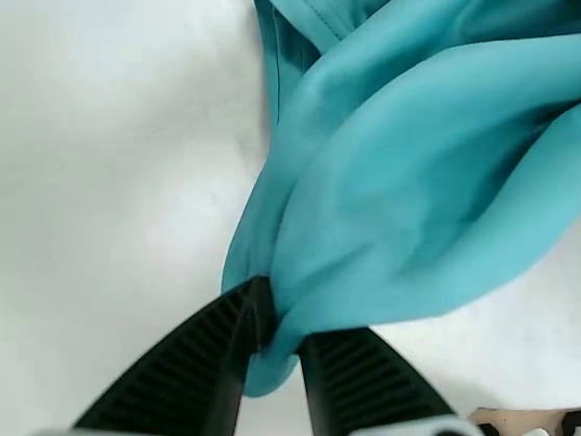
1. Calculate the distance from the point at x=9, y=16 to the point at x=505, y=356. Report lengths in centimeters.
33.6 centimeters
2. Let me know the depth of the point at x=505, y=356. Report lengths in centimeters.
25.5 centimeters
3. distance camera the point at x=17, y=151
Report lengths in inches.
11.2 inches
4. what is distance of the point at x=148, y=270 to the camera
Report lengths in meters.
0.285 meters
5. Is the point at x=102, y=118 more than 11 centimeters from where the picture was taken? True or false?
true
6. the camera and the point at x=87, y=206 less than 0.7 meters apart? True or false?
true
